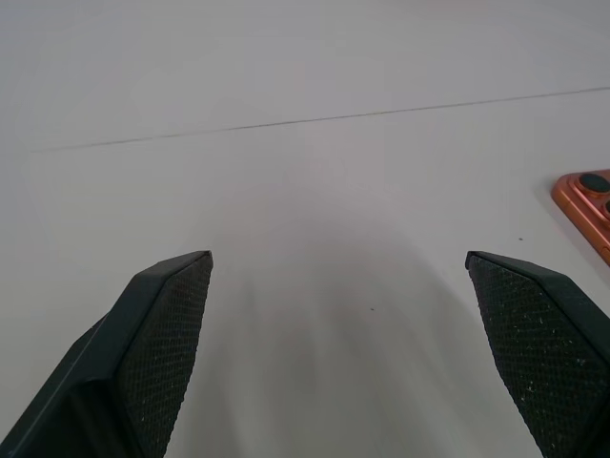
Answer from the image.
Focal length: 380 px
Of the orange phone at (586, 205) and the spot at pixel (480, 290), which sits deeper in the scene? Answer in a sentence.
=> Between the orange phone at (586, 205) and the spot at pixel (480, 290), the one lying at greater depth is the orange phone at (586, 205).
